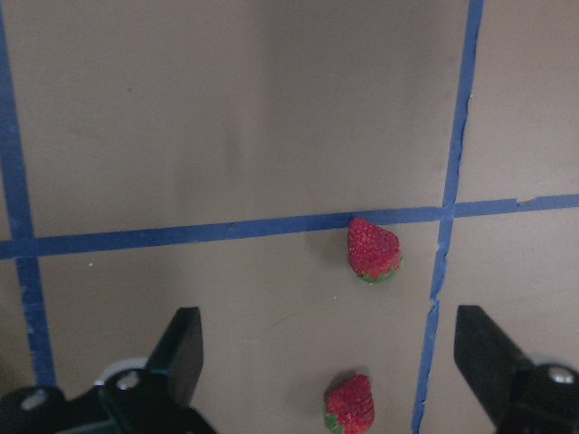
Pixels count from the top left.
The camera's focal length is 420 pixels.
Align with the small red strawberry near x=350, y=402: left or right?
right
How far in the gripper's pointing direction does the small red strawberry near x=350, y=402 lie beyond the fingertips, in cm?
9.0 cm
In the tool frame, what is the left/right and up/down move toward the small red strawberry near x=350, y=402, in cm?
2.1 cm to the right, 10.1 cm down
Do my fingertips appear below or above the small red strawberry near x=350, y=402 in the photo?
above
